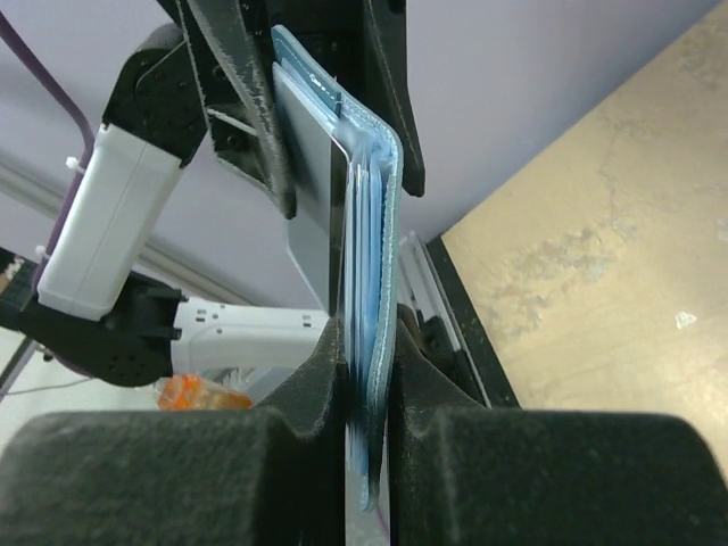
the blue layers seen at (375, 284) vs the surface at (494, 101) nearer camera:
The blue layers seen at (375, 284)
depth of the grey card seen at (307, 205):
15.7 cm
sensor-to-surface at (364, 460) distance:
9.5 cm
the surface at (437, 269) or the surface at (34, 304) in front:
The surface at (34, 304)
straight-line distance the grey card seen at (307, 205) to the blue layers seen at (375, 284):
7.2 cm
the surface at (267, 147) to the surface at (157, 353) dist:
31.1 cm
